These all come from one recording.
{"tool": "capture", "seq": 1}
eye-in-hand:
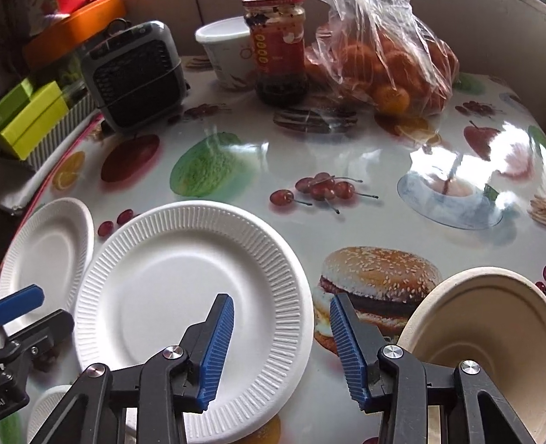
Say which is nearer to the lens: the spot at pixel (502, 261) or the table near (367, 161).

the spot at pixel (502, 261)

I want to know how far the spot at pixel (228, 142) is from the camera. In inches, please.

around 10.6 inches

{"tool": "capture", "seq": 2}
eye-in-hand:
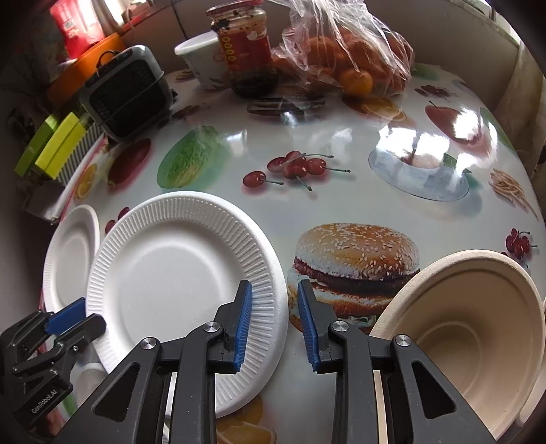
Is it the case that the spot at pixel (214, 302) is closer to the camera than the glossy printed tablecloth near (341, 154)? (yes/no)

yes

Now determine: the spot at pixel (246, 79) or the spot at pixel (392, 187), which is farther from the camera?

the spot at pixel (246, 79)

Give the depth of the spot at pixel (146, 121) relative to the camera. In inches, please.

around 9.4 inches

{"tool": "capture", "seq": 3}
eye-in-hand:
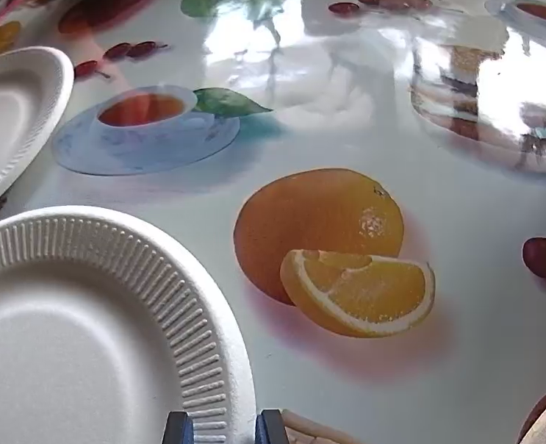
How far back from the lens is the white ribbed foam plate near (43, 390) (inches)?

around 5.5 inches

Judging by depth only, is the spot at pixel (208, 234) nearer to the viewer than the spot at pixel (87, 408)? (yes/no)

no

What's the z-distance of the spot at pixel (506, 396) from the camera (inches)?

around 5.0 inches

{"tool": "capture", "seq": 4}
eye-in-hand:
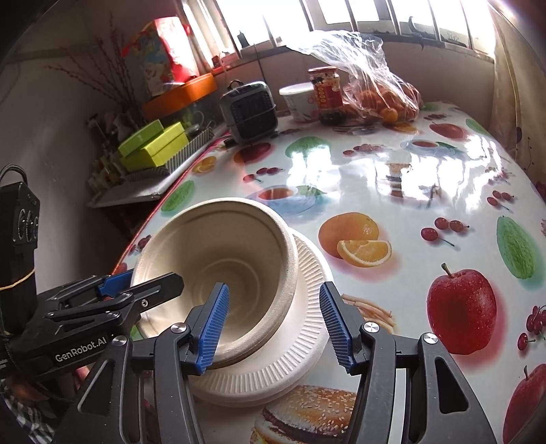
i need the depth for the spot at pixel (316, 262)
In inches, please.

around 6.9 inches

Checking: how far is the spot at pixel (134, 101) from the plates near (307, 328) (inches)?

around 41.5 inches

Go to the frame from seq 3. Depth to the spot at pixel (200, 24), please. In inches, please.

around 11.0 inches

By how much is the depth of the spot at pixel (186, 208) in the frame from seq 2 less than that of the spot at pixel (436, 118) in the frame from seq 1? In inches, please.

4.3 inches

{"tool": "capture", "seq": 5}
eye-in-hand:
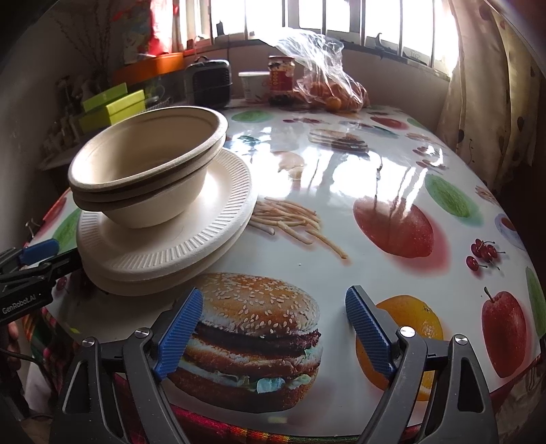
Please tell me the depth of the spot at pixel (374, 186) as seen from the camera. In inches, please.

around 8.0 inches

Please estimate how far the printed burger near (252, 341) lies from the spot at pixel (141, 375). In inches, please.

around 2.6 inches

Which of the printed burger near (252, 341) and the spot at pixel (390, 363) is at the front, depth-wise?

the spot at pixel (390, 363)

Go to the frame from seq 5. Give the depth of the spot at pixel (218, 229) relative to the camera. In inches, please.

around 5.3 inches

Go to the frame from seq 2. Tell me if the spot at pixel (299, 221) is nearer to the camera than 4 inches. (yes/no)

no

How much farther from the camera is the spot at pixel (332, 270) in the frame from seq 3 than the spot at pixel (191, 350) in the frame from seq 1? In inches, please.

3.3 inches

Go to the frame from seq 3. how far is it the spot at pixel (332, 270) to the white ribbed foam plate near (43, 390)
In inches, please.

around 4.5 inches

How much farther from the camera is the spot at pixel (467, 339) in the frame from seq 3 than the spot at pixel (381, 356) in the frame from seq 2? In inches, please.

3.1 inches

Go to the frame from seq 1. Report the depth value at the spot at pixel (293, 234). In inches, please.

around 7.8 inches

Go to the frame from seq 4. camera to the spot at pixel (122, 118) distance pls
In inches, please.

around 27.2 inches

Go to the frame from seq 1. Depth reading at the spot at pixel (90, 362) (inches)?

around 5.4 inches

